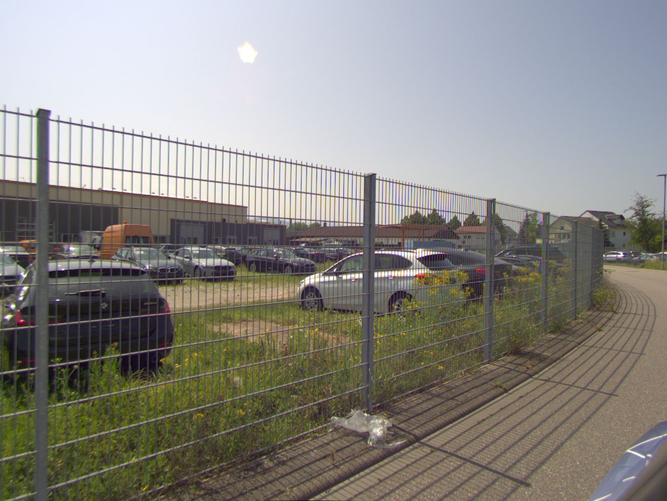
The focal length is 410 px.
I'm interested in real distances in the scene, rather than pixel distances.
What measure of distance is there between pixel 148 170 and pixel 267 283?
16.0m

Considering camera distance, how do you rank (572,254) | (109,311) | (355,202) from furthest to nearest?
(572,254) → (109,311) → (355,202)

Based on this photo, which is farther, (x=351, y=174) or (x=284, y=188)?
(x=351, y=174)

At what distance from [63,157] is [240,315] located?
310 inches

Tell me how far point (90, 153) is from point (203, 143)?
2.16 feet

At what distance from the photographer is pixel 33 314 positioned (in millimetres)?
4044

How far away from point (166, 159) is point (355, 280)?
759cm

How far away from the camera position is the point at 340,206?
131 inches

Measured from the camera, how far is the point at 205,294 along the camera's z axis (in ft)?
46.9

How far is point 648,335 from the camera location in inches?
304

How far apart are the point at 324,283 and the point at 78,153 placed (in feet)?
27.8

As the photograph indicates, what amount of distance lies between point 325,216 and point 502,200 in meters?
3.44

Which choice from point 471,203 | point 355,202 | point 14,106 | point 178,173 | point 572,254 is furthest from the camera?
point 572,254

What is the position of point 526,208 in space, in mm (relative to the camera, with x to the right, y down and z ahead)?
(2898, -609, 6419)

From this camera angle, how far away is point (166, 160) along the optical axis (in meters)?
2.39

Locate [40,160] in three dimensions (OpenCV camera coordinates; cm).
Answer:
(-144, -43, 195)

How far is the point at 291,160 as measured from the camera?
2971mm

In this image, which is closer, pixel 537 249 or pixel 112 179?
pixel 112 179

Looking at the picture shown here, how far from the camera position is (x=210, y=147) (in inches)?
102

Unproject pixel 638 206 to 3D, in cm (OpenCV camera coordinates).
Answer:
(5405, -749, 7701)

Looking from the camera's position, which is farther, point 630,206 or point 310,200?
point 630,206

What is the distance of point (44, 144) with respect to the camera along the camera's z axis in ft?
6.34

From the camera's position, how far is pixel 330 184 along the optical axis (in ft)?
10.8
